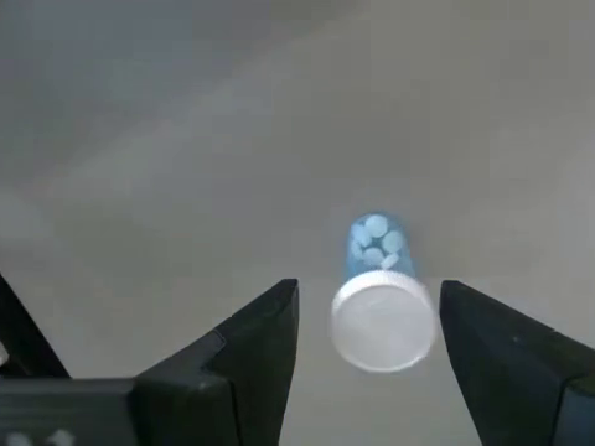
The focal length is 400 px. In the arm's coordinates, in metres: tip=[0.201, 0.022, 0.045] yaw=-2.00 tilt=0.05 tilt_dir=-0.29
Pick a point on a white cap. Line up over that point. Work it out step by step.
White cap: pixel (383, 322)
Where the gripper would land: (371, 296)
Gap right in the image ≈ 0.001 m
Gap up in the image ≈ 0.002 m
Image right, in the arm's axes = (cos(yaw), sin(yaw)) = (cos(-2.00), sin(-2.00)) = (-0.416, -0.909)
Image up, in the arm's axes = (-sin(yaw), cos(yaw)) = (0.909, -0.416)
Move = gap right * image right + gap up * image up = 0.001 * (-0.416, -0.909) + 0.002 * (0.909, -0.416) = (0.001, -0.002) m
New position = tip + move = (0.201, 0.022) + (0.001, -0.002) = (0.202, 0.020) m
Length of the move = sqrt(0.001^2 + (-0.002)^2) = 0.002 m
Lined up to begin with (within 0.02 m)? 0.002 < 0.02, so yes
